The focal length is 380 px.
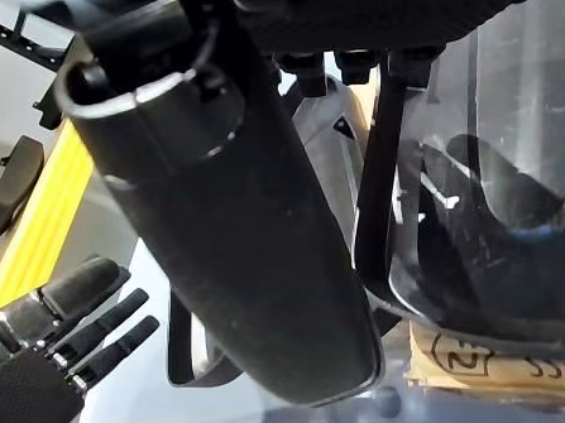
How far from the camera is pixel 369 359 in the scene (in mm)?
97

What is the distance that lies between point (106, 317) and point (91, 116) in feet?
0.87

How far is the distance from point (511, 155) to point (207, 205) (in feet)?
0.48

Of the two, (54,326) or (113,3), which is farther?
(54,326)

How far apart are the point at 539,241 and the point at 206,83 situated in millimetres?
139

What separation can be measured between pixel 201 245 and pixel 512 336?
0.375ft

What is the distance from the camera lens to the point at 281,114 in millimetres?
65

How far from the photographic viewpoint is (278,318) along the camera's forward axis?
80mm

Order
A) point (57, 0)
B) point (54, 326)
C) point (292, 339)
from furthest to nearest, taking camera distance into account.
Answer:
point (54, 326) > point (292, 339) > point (57, 0)

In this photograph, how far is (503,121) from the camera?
16.8 centimetres

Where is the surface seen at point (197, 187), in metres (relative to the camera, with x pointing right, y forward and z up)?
(-0.013, 0.062, 0.004)

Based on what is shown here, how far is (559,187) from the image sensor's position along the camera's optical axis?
0.14 meters

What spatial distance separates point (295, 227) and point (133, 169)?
28 millimetres

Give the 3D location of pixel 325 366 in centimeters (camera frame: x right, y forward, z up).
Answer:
(1.0, 9.2, -3.6)

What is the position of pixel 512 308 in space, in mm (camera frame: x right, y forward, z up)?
(81, 130, -34)

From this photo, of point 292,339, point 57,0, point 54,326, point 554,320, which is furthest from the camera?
point 54,326

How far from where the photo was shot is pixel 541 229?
0.14m

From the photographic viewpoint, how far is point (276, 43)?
0.226 feet

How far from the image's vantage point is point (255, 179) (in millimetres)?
63

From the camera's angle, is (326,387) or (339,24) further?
(326,387)

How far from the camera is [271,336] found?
0.08 m
